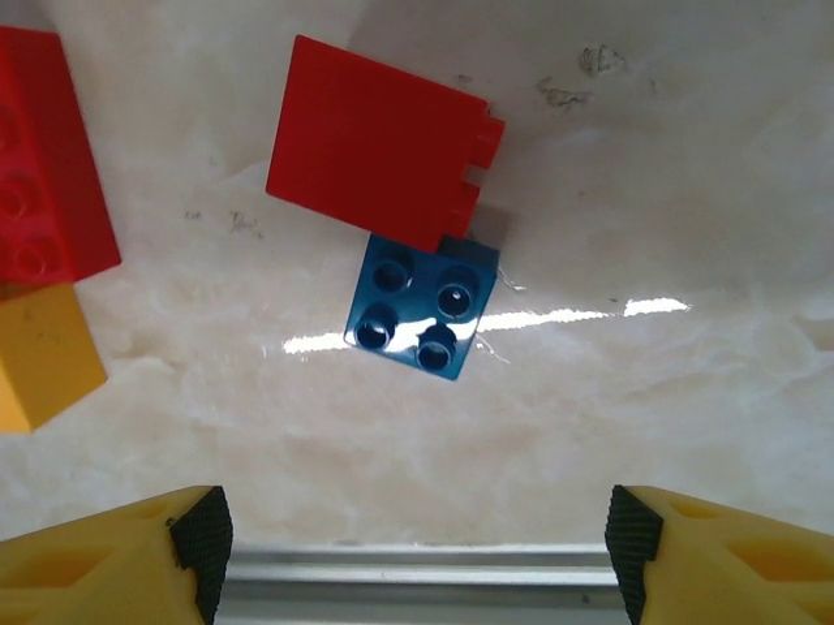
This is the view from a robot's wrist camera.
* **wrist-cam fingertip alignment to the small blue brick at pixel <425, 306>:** Right: 0.2 centimeters; up: 2.1 centimeters.
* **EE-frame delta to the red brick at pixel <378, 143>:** Left: 0.8 centimeters; up: 6.0 centimeters; forward: 3.6 centimeters.
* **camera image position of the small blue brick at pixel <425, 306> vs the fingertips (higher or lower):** Higher.
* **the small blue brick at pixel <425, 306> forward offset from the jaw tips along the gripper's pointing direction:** 4.3 centimeters.
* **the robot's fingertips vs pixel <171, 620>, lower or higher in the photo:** Higher.
